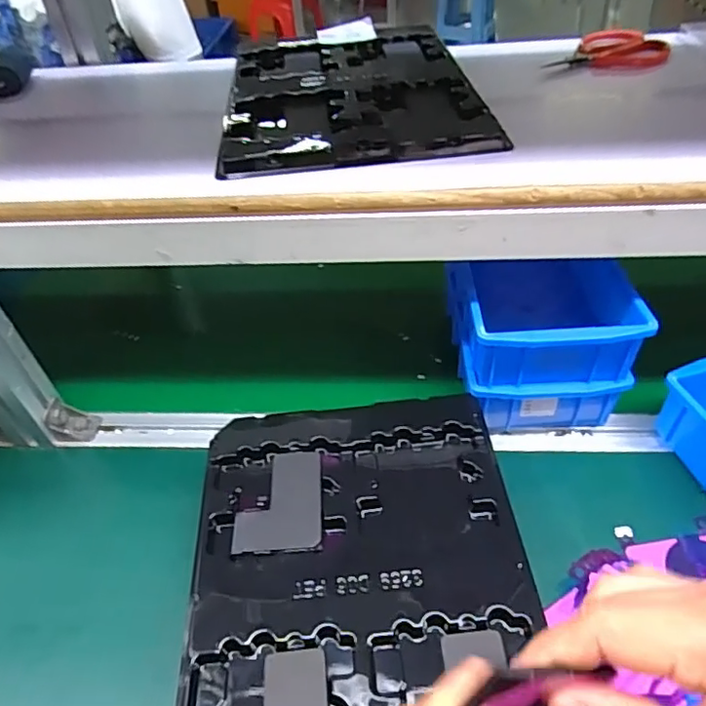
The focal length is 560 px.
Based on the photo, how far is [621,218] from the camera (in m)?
0.37

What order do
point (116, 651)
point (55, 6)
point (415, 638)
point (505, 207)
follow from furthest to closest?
point (55, 6), point (116, 651), point (505, 207), point (415, 638)

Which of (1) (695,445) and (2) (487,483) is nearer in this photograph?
(2) (487,483)

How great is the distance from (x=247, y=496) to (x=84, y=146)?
17.10 inches

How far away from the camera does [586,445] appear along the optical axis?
501 mm

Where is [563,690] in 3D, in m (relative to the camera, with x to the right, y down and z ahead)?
(0.080, 0.128, 0.214)

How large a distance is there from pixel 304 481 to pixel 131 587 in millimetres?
175

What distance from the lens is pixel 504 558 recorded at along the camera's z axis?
35.4cm

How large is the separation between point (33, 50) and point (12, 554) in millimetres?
852

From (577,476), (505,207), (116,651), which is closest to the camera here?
(505,207)

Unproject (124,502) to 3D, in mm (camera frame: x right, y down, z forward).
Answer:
(-205, 134, 503)

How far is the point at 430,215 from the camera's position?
0.38m

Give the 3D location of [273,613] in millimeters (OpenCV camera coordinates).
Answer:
(-48, 158, 341)

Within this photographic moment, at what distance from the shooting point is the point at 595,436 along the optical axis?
504 mm

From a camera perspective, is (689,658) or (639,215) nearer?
(689,658)

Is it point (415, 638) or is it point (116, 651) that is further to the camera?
point (116, 651)

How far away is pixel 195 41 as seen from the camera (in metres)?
1.02

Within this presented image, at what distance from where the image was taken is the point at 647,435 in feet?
1.62

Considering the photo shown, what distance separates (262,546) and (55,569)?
0.20 m

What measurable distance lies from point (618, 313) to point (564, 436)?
0.393 ft

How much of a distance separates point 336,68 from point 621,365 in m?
0.36

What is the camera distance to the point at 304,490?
405 mm

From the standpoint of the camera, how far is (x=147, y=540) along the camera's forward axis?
18.94 inches
